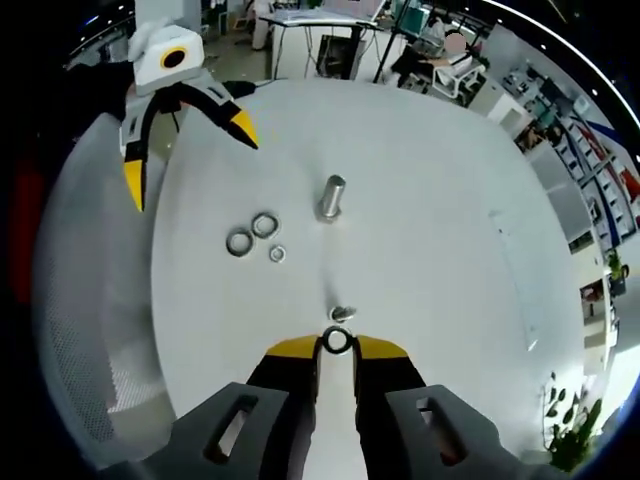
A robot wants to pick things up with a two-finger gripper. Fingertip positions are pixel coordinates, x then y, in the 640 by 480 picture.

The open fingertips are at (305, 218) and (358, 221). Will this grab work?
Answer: No

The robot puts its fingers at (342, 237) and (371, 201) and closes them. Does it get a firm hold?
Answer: No

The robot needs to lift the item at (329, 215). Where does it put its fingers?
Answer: [[315, 197], [346, 199]]

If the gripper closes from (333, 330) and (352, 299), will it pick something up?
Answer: Yes

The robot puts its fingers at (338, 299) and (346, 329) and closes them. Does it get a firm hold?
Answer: Yes

